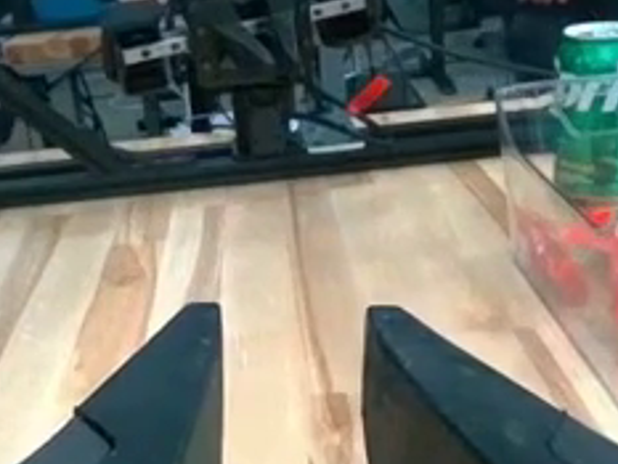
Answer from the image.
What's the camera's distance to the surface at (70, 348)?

Depth: 50.7 cm.

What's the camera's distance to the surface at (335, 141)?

Depth: 78.4 cm.

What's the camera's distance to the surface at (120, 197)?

Depth: 76.3 cm.

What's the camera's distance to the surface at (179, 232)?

Depth: 66.5 cm.

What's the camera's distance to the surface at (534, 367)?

Depth: 45.1 cm.

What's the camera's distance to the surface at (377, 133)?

Depth: 79.2 cm.

